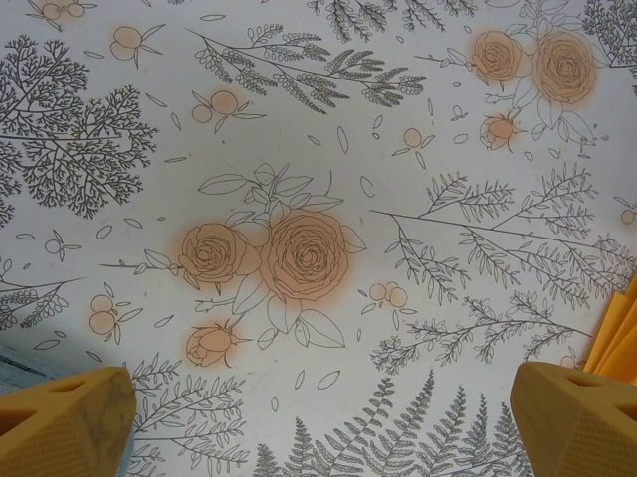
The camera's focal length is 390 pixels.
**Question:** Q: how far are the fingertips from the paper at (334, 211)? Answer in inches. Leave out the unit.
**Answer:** 4.0

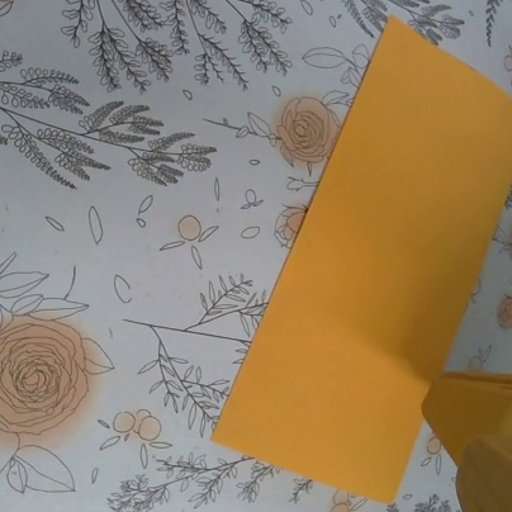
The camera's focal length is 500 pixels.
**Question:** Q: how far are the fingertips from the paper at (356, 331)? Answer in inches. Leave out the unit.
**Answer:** 5.7

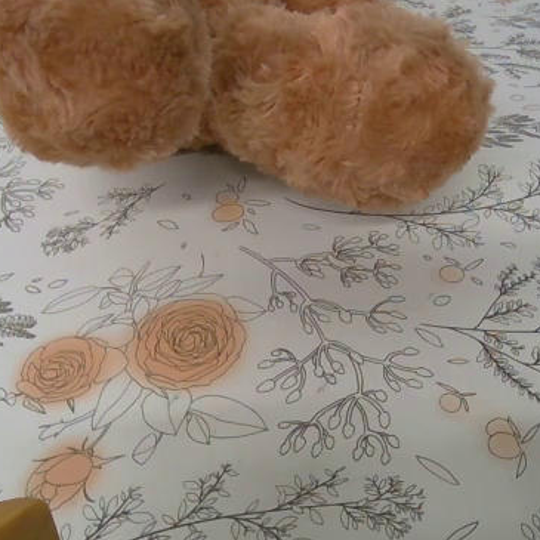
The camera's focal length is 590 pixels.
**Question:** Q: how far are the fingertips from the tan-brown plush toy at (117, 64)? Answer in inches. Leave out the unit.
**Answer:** 4.7

